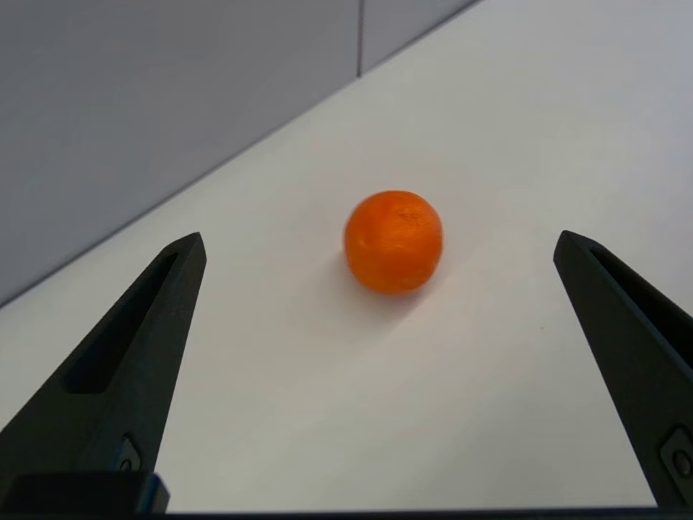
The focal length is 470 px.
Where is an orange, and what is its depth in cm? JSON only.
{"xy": [393, 242], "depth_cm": 31.9}
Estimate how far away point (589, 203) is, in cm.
42.5
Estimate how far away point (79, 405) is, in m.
0.070
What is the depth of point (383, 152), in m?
0.452
